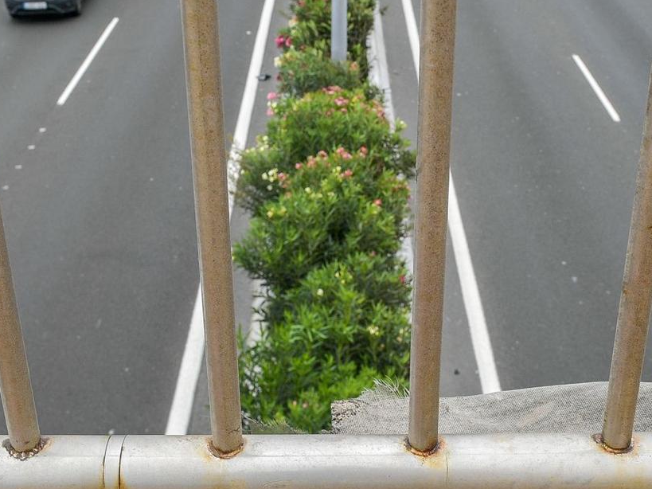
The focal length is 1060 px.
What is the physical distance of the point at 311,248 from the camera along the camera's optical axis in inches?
371

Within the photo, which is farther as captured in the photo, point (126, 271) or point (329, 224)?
point (126, 271)

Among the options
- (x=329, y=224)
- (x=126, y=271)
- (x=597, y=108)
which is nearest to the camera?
(x=329, y=224)

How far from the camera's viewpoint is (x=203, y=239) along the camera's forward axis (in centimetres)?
183

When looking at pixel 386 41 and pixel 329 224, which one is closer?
pixel 329 224

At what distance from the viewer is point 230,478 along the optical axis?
200 cm

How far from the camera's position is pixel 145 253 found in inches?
583

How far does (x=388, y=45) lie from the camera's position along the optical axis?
22.2 meters

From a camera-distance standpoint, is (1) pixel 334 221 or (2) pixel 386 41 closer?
(1) pixel 334 221

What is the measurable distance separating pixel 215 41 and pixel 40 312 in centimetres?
1228

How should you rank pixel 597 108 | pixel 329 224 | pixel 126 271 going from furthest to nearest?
pixel 597 108
pixel 126 271
pixel 329 224

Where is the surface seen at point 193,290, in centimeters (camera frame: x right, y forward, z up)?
(-173, 1390, -60)

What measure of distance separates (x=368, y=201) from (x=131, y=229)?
246 inches

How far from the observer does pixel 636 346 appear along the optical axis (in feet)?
6.14

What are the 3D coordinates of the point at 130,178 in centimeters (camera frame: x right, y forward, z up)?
(-313, 1721, 105)

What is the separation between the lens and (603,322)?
13.1m

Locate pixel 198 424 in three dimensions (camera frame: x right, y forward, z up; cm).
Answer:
(-133, 1114, -190)

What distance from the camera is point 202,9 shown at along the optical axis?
5.49ft

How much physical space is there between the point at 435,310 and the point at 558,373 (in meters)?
10.5

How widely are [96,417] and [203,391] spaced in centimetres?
120

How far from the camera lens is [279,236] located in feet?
31.3

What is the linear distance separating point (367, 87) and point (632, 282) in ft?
44.1

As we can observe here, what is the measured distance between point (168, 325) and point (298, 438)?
36.6 ft
